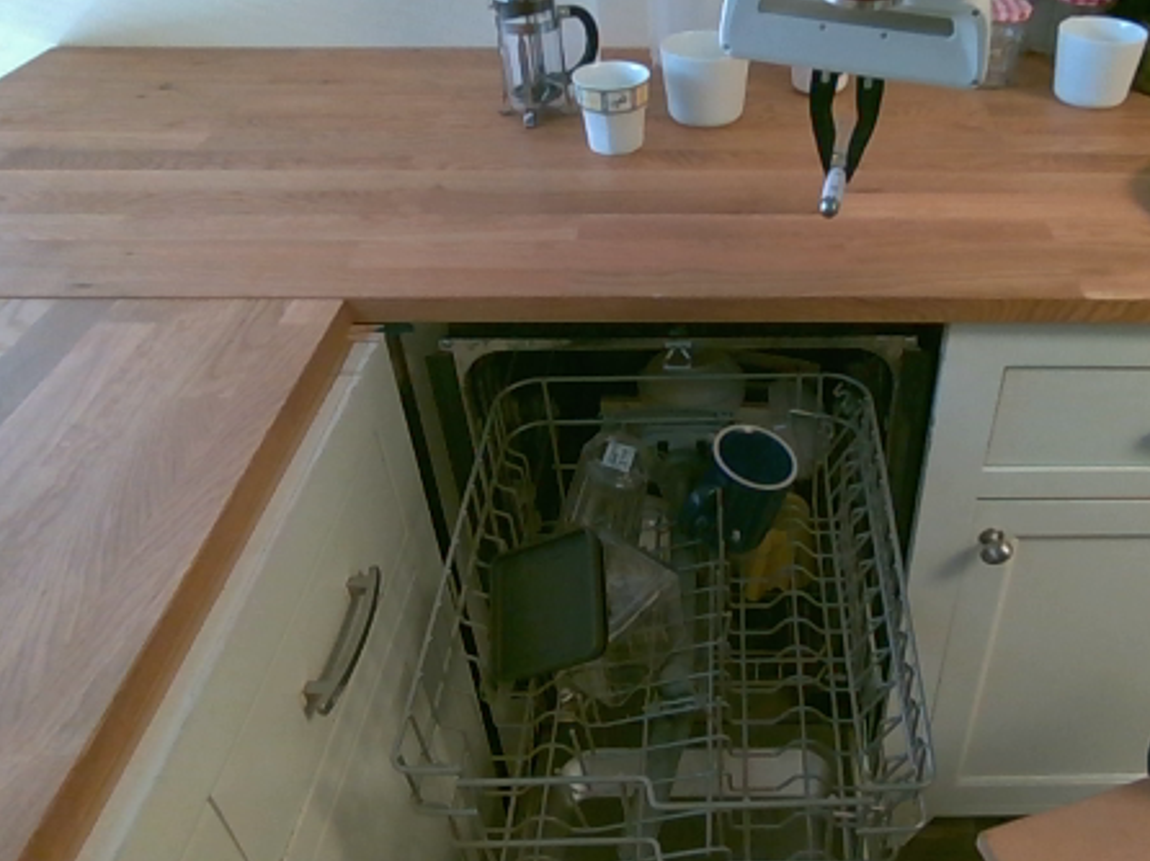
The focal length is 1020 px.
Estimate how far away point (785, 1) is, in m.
0.735
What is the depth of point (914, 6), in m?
0.711
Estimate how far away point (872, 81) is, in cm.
76.7
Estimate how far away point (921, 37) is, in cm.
72.8
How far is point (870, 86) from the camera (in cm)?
77.1
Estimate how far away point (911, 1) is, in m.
0.700
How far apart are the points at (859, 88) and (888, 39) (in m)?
0.048
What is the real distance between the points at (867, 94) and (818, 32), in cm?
6.3
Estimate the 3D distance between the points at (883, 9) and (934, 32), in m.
0.040
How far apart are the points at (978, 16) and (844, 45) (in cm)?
9.7
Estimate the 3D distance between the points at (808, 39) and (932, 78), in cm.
9.5
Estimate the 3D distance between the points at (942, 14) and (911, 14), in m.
0.021
